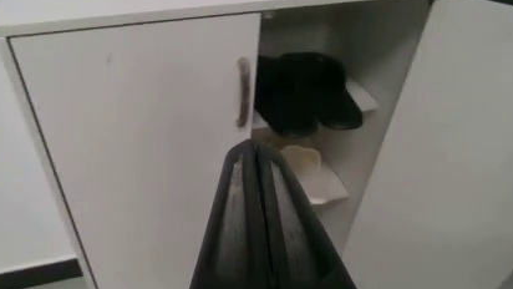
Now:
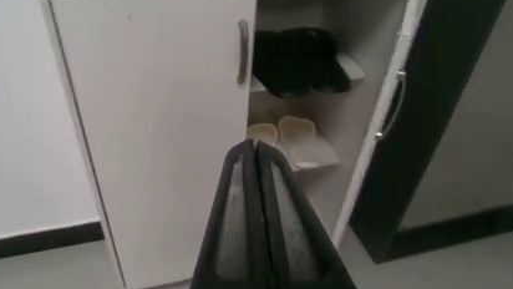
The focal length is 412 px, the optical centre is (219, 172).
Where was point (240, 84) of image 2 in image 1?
[241, 127]
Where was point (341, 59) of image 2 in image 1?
[351, 87]
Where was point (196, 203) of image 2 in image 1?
[191, 251]
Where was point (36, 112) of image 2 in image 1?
[14, 147]
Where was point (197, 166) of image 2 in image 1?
[191, 214]
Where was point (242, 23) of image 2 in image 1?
[242, 60]
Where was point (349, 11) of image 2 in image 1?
[358, 35]
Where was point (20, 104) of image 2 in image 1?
out of view
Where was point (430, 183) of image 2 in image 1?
hidden
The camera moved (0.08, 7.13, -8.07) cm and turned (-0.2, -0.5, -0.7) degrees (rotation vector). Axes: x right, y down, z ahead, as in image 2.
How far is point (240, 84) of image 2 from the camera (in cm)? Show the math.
Same point in image 1: (241, 127)
Lens distortion: small
Corrected for the turn = (241, 127) rotated by (0.2, 0.5, 0.7) degrees = (245, 126)
Disparity in y = 126 - 84 = 42 px
Pixels from centre = 126 - 172 = -46 px
Depth = (focal length * move down - pixels from centre * move ahead) / disparity = (412 * 7.13 - (-46) * (-8.07)) / 42 = (2937.56 - 371.22) / 42 = 2566.34 / 42 = 61.1 cm
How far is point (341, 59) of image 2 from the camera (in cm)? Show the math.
Same point in image 1: (351, 87)
Lens distortion: small
Corrected for the turn = (351, 87) rotated by (0.2, 0.5, 0.7) degrees = (356, 87)
Disparity in y = 87 - 59 = 28 px
Pixels from centre = 87 - 172 = -85 px
Depth = (focal length * move down - pixels from centre * move ahead) / disparity = (412 * 7.13 - (-85) * (-8.07)) / 28 = (2937.56 - 685.95) / 28 = 2251.61 / 28 = 80.4 cm
